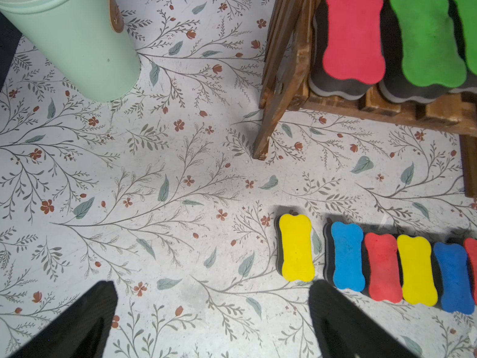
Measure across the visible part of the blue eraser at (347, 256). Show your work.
Real size ≈ 3.1 cm
Edges: (334, 257), (361, 256)
Apparent size = √((361 - 334)² + (257 - 256)²) = 27 px
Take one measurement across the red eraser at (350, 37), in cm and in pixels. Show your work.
Real size ≈ 3.2 cm
Edges: (328, 37), (380, 37)
Apparent size = 380 - 328 = 52 px
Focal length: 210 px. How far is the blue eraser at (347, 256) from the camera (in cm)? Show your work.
Depth = focal length · real size / apparent size = 210 · 3.1 / 27 = 24.1 cm
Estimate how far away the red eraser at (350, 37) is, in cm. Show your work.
Depth = focal length · real size / apparent size = 210 · 3.2 / 52 = 12.9 cm
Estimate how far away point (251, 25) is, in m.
0.338
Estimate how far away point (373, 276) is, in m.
0.234
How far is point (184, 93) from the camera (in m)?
0.313
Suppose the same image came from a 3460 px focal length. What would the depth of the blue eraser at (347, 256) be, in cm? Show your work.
Depth = focal length · real size / apparent size = 3460 · 3.1 / 27 = 397.3 cm
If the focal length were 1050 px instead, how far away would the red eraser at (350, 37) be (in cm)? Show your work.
Depth = focal length · real size / apparent size = 1050 · 3.2 / 52 = 64.6 cm
